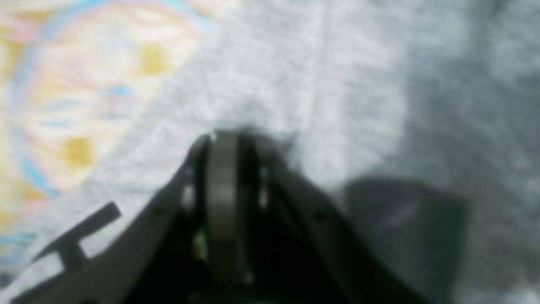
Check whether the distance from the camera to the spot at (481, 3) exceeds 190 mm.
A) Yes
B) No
B) No

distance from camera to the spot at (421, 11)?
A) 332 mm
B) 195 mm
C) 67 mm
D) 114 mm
D) 114 mm

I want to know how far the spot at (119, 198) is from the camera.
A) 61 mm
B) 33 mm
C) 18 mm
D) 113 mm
D) 113 mm

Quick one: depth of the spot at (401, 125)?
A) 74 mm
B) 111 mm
B) 111 mm

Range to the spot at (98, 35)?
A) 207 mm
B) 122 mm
B) 122 mm

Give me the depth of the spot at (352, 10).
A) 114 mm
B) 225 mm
A) 114 mm

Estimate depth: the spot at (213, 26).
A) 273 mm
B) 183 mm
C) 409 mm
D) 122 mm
D) 122 mm

